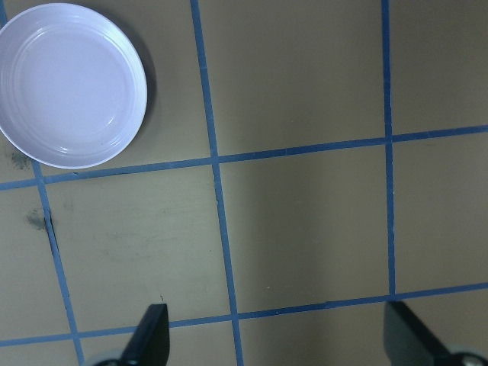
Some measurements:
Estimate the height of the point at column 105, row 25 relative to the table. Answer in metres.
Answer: 0.017 metres
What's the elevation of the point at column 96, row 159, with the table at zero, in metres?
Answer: 0.019 metres
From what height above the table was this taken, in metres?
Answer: 0.480 metres
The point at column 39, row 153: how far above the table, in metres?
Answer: 0.019 metres
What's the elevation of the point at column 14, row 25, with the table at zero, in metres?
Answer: 0.023 metres
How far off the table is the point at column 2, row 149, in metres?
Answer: 0.000 metres
